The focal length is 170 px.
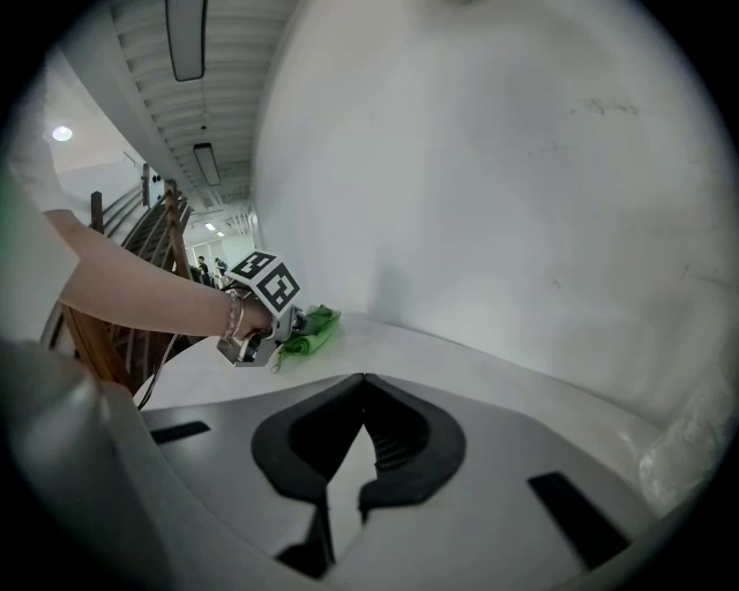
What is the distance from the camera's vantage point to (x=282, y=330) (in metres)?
0.234

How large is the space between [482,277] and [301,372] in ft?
0.975

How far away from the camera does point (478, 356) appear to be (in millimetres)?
222

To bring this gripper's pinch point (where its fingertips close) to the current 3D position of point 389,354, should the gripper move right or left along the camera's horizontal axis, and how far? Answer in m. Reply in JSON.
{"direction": "right", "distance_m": 0.045}

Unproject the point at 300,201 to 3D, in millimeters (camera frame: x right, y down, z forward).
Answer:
(-274, -380, 670)

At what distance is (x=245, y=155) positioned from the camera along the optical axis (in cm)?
205.2

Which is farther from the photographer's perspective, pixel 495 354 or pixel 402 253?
pixel 402 253

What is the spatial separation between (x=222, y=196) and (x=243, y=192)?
48.4cm

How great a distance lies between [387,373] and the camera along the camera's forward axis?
229mm

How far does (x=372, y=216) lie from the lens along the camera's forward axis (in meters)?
0.348

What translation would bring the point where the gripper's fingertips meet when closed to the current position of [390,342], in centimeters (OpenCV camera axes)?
(5.1, 3.8, 19.4)

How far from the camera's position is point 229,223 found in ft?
12.053

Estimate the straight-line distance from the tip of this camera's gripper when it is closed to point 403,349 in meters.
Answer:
0.187

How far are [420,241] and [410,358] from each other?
18.5cm

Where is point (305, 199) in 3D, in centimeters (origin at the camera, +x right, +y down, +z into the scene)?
(-23.7, -36.1, 62.2)

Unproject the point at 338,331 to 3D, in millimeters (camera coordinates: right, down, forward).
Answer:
(-56, 86, 360)

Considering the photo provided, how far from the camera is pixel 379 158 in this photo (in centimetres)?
28.3

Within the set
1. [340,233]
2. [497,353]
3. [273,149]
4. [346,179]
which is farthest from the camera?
[273,149]

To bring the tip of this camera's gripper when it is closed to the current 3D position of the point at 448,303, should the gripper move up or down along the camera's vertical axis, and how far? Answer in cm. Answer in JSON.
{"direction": "up", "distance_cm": 3.4}

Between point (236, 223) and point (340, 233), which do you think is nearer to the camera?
point (340, 233)

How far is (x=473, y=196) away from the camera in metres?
0.184

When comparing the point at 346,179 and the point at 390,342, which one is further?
the point at 346,179

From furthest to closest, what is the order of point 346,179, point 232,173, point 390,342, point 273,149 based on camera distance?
point 232,173
point 273,149
point 346,179
point 390,342

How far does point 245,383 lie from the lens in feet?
0.761

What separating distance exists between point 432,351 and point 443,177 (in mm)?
257

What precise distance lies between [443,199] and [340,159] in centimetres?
30.8

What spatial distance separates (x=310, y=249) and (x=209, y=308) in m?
0.579
